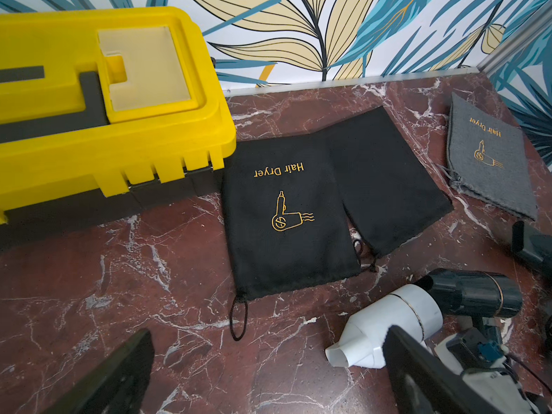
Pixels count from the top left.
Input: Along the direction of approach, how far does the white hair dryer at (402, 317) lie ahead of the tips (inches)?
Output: 5.7 in.
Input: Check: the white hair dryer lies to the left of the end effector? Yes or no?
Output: No.
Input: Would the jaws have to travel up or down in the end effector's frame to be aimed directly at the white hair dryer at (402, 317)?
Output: Down.
